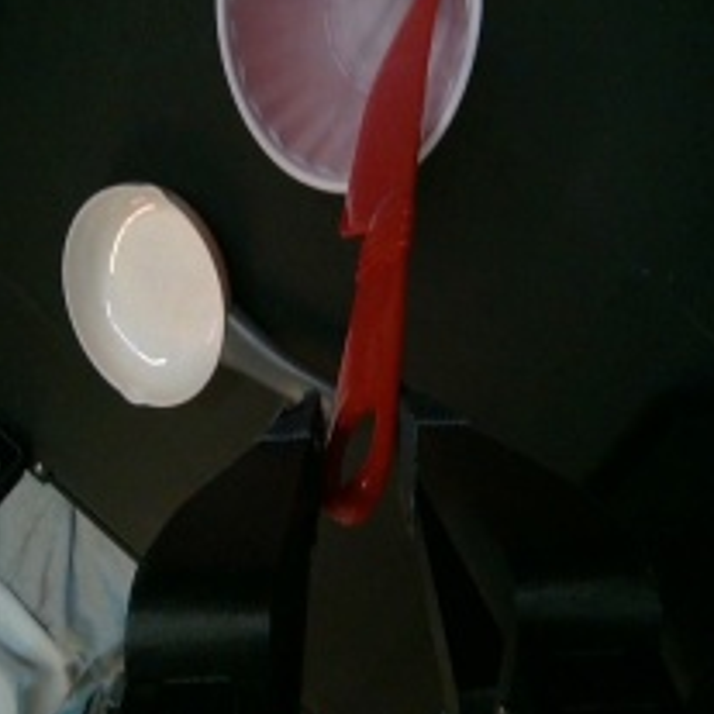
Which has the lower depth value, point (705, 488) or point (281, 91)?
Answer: point (281, 91)
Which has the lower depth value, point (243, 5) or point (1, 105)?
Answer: point (243, 5)
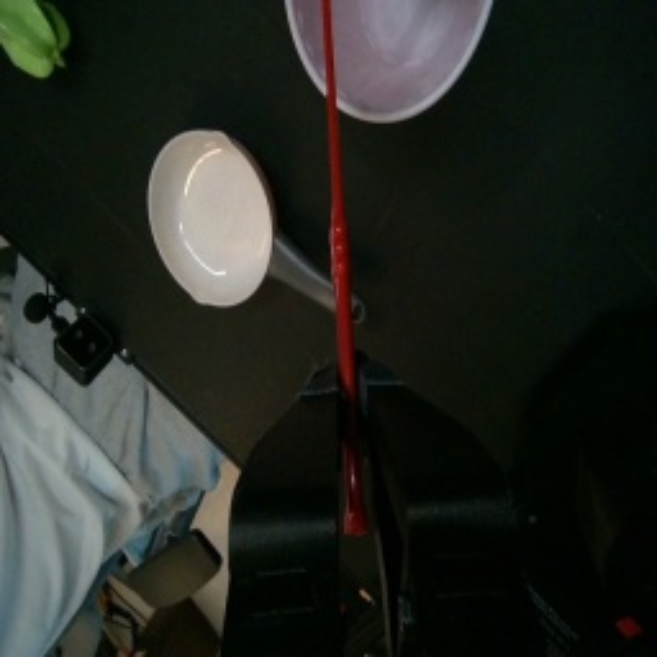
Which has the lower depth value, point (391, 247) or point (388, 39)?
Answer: point (388, 39)
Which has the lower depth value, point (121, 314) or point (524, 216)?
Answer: point (524, 216)
